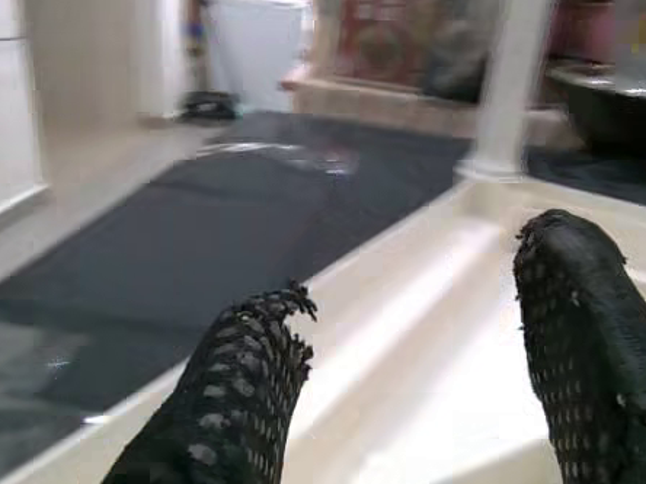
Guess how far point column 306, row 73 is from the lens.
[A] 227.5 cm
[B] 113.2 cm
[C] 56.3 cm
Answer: [B] 113.2 cm
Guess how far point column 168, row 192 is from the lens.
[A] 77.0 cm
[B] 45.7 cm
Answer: [B] 45.7 cm
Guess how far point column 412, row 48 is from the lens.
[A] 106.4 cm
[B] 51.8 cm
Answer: [A] 106.4 cm
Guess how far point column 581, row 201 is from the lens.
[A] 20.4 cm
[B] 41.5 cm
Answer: [B] 41.5 cm
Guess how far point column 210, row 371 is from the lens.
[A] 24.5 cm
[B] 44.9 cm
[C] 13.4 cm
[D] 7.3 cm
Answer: [D] 7.3 cm
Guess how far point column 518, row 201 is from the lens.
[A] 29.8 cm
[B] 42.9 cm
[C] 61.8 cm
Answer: [B] 42.9 cm
